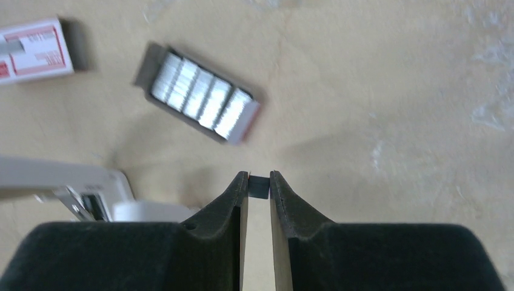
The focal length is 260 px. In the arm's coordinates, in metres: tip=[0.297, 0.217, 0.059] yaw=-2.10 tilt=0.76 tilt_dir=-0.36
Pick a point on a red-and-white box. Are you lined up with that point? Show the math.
Red-and-white box: at (40, 60)
Where the gripper would land if it went straight down: (270, 160)
Error right in the image ≈ -0.164 m
Error up in the image ≈ 0.073 m
Image right, in the arm's axes = (cos(yaw), sin(yaw)) = (cos(-2.10), sin(-2.10)) = (-0.505, -0.863)
Image up, in the arm's axes = (-sin(yaw), cos(yaw)) = (0.863, -0.505)
Move = error right · image right + error up · image up = -0.164 · (-0.505, -0.863) + 0.073 · (0.863, -0.505) = (0.146, 0.105) m
Goal = tip + move = (0.297, 0.217) + (0.146, 0.105) = (0.443, 0.322) m
Distance to move = √(0.146² + 0.105²) = 0.180 m
Lined up (within 0.02 m)? 0.180 ≥ 0.02, so no
